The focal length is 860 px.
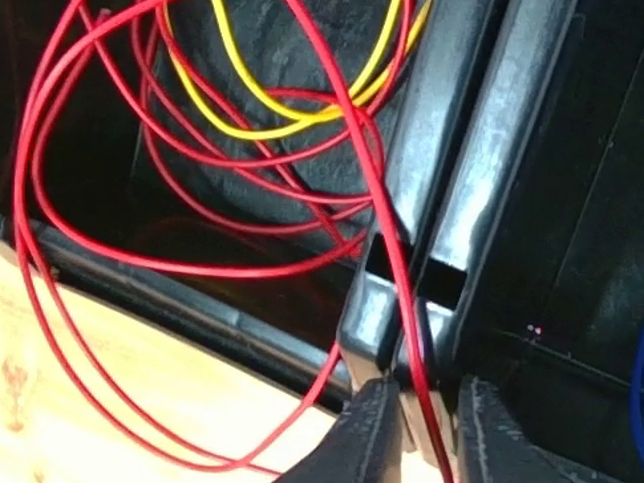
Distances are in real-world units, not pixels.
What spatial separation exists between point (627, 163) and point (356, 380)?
0.09 metres

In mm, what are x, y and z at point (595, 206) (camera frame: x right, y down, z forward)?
(63, -8, 192)

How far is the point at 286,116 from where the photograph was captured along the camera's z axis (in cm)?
21.9

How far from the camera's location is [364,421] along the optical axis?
11.5cm

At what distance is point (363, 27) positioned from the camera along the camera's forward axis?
0.21 m

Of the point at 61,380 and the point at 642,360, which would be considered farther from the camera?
the point at 61,380

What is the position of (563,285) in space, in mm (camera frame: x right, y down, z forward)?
(58, 11, 198)

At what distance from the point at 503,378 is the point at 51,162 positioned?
0.12m

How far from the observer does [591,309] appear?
0.643 feet

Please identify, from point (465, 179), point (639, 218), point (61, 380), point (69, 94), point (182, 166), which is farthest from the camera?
point (61, 380)

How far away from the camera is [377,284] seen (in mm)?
132

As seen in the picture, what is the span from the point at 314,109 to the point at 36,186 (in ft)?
0.22

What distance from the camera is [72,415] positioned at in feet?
0.92

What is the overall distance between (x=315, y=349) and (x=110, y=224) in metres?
0.07

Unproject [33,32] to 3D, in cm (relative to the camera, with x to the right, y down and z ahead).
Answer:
(-6.3, -4.6, 20.2)

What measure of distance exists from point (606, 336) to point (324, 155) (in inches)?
3.23

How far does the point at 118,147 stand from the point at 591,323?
0.426 ft

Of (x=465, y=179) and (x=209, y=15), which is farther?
(x=209, y=15)

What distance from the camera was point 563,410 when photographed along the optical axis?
179 millimetres

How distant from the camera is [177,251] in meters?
0.21

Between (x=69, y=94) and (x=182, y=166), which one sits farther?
(x=182, y=166)

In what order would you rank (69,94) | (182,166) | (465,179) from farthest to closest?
(182,166) → (69,94) → (465,179)

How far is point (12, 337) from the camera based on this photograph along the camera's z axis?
0.936 ft
